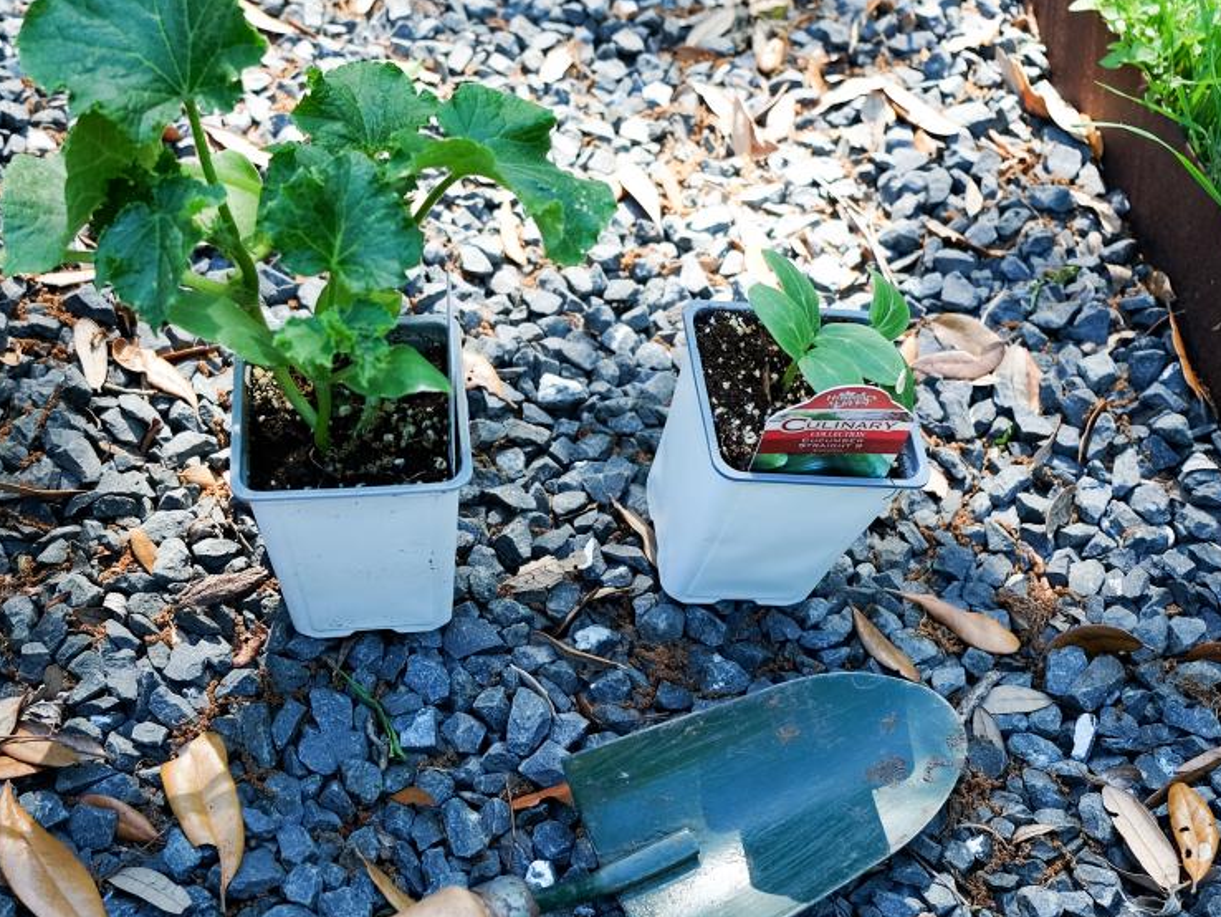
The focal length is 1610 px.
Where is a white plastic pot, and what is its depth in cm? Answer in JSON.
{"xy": [363, 530], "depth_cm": 57.8}
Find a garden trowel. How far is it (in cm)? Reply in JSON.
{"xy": [655, 843], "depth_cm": 58.5}
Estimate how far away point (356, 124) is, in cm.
54.8
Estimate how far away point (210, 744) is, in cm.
60.9
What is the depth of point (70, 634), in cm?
62.9
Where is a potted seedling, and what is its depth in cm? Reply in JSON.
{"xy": [224, 220], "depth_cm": 54.2}
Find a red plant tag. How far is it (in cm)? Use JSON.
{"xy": [837, 424], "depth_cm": 58.3}
